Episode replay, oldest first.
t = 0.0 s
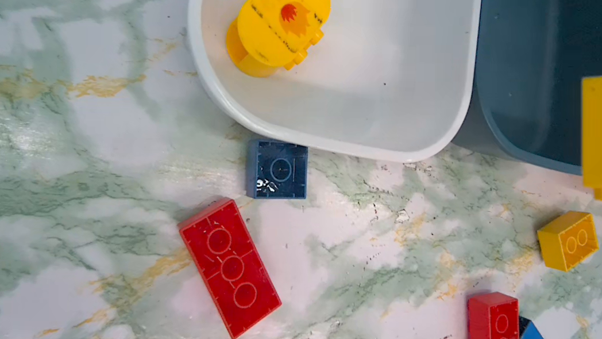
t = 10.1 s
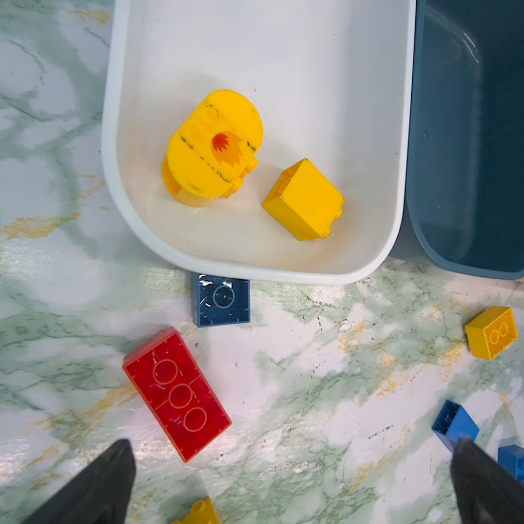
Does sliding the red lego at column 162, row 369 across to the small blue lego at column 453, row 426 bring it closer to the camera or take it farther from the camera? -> farther
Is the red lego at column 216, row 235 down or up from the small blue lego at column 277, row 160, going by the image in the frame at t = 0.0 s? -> down
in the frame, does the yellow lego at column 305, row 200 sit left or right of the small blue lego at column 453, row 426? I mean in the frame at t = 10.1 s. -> left
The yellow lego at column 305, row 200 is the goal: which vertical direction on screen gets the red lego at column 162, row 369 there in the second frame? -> up
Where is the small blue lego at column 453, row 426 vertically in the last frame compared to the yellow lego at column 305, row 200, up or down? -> down
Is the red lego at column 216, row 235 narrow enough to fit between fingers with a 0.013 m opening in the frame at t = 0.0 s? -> nope
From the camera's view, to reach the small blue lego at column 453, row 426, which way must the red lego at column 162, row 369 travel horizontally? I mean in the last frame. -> right
